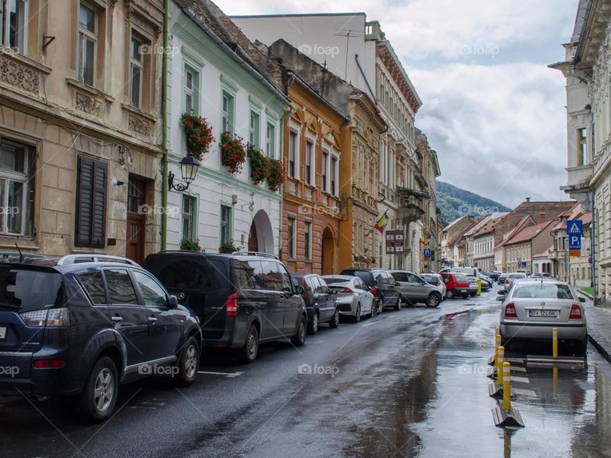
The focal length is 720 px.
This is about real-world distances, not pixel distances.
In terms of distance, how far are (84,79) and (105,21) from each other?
1.46 metres

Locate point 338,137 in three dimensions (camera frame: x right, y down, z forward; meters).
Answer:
(1.74, -4.77, 37.67)

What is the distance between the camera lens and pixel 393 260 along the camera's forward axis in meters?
53.5

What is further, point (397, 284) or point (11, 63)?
point (397, 284)

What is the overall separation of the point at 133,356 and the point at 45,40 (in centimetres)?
751

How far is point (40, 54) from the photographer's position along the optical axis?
13179mm

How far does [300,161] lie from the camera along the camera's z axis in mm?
30689

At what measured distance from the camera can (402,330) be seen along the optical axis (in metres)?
20.0

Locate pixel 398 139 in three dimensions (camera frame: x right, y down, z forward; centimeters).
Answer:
(717, -690, 5546)

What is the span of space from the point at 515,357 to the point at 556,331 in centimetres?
99

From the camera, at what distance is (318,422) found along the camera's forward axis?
781cm

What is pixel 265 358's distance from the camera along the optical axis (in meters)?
13.4

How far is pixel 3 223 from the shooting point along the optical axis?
484 inches

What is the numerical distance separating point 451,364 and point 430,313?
52.0ft

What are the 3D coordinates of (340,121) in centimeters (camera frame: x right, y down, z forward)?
(181, -557, 3745)

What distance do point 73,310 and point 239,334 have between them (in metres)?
4.95

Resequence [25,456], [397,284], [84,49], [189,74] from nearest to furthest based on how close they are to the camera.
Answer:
[25,456] < [84,49] < [189,74] < [397,284]

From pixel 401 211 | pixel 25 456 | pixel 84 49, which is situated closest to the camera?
pixel 25 456

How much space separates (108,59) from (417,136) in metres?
63.3

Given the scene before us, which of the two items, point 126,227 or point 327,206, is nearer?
point 126,227

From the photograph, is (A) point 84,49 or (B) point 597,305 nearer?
(A) point 84,49

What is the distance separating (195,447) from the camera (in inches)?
260

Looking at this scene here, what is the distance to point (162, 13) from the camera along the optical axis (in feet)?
58.5
